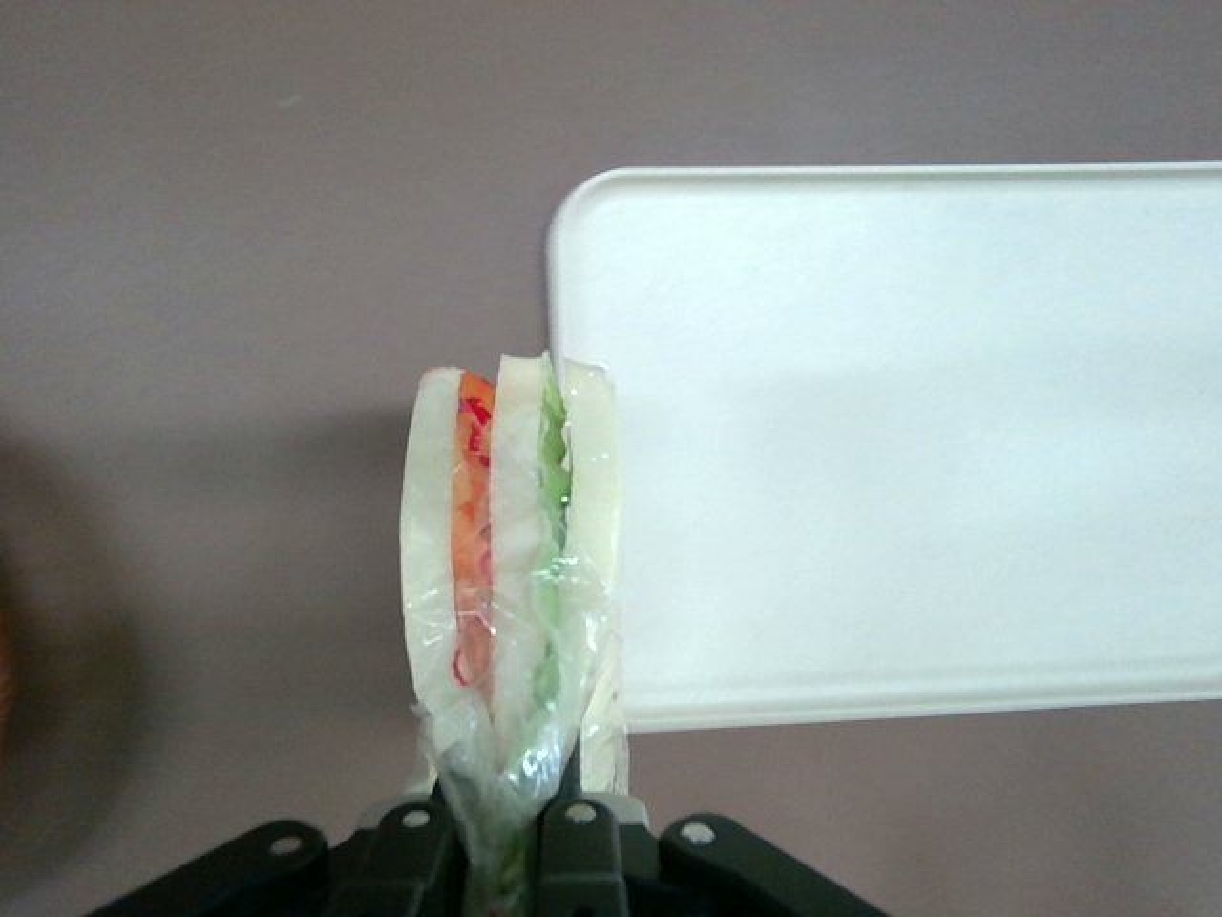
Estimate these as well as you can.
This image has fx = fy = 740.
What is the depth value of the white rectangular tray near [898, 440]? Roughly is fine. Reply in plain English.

Depth: 14 inches.

